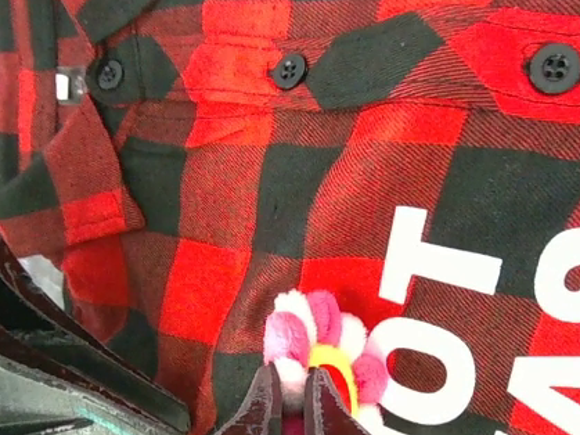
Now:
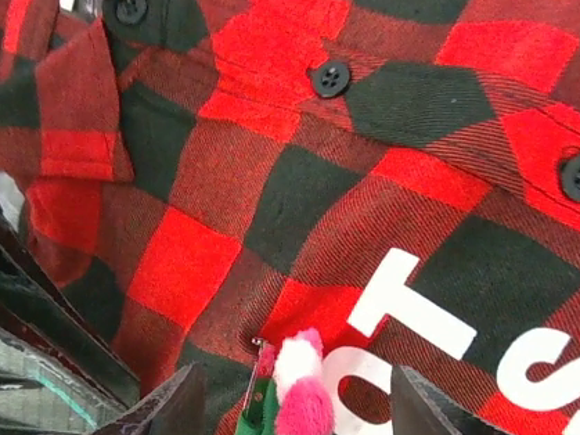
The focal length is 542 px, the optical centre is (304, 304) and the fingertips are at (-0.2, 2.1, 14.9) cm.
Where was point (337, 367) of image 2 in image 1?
[381, 344]
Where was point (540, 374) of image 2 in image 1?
out of view
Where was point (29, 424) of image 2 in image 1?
out of view
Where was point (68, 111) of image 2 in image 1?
[78, 182]
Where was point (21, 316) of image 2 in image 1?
[59, 361]
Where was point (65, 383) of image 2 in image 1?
[111, 414]
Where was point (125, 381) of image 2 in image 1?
[170, 406]
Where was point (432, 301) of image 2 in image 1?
[451, 247]
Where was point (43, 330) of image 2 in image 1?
[82, 370]
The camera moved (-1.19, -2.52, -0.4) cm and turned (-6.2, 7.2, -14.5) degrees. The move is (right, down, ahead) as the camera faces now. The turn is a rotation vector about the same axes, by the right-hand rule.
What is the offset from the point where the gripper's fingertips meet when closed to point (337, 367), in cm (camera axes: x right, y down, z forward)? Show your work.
Same point in image 1: (381, 344)
Lens distortion: small
Corrected for the turn = (381, 344) rotated by (6.2, -7.2, 14.5) degrees = (308, 295)
Shift in y = 295 - 367 = -72 px
Pixels from centre = 295 - 304 = -9 px
Depth = (focal length * move down - pixels from centre * move ahead) / shift = (542 * (-2.52) - (-9) * (-0.4)) / (-72) = (-1365.84 - 3.6) / (-72) = -1369.44 / (-72) = 19.0 cm
Right of the camera = (x - centre x) * depth / focal length = (337 - 304) * 19.0 / 542 = 1.2 cm
Down from the camera = (y - centre y) * depth / focal length = (367 - 304) * 19.0 / 542 = 2.2 cm
Offset = (right, down, depth) - fingertips = (1.2, 2.2, 19.0) - (-0.2, 2.1, 14.9) = (1.4, 0.1, 4.1) cm
Between the fingers? no
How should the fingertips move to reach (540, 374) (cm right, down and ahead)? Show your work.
Same point in image 1: out of view, so can't triangulate
Estimated depth ≈ 15.0 cm
Right of the camera = (x - centre x) * depth / focal length = (540 - 304) * 15.0 / 542 = 6.5 cm
Down from the camera = (y - centre y) * depth / focal length = (374 - 304) * 15.0 / 542 = 1.9 cm
Offset = (right, down, depth) - fingertips = (6.5, 1.9, 15.0) - (-0.2, 2.1, 14.9) = (6.7, -0.2, 0.1) cm
Between the fingers? no
